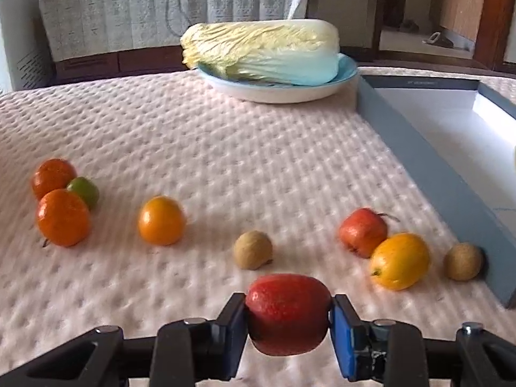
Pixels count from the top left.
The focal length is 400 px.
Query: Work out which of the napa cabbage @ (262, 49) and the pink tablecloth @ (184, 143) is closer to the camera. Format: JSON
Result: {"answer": "pink tablecloth"}
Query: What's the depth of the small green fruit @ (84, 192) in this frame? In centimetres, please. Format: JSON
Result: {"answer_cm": 27.1}
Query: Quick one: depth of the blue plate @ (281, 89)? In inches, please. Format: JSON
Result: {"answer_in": 16.7}
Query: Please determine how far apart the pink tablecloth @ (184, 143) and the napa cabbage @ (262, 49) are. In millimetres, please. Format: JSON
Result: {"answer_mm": 164}
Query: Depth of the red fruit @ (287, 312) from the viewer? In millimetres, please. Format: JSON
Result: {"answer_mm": 139}
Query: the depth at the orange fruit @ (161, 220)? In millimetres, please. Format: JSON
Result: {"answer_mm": 247}
